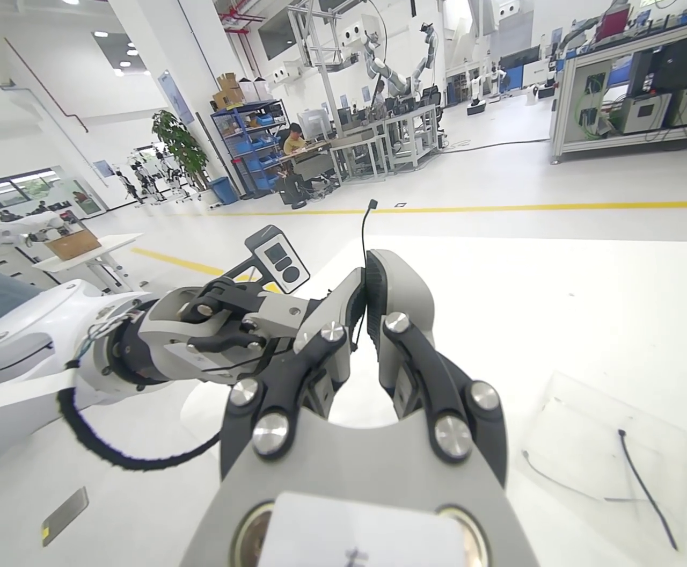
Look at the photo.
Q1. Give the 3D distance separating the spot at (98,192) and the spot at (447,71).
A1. 798.3 cm

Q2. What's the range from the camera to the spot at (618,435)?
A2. 23.1 cm

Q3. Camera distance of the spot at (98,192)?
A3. 519.3 cm

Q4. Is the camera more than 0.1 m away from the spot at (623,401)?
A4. yep

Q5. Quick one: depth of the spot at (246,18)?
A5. 537.8 cm

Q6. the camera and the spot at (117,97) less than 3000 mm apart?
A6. nope

